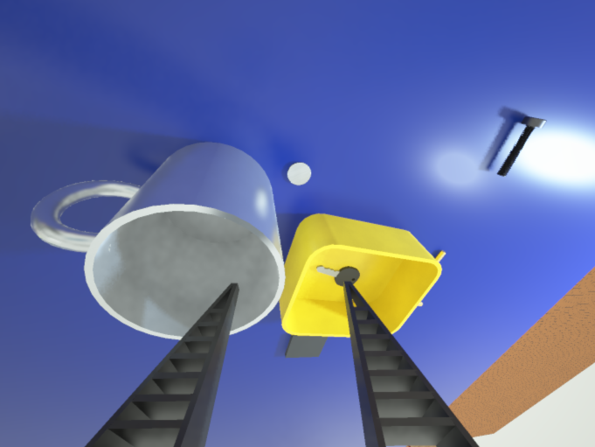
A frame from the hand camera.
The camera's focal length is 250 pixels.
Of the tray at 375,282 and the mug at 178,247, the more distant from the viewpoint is the tray.
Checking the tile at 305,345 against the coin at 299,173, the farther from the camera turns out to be the tile.
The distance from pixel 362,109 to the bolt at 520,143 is 14.5 cm.
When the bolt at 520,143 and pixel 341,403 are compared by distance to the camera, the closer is the bolt at 520,143.
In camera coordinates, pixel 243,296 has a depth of 16.3 cm.
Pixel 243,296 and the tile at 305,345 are 20.1 cm apart.
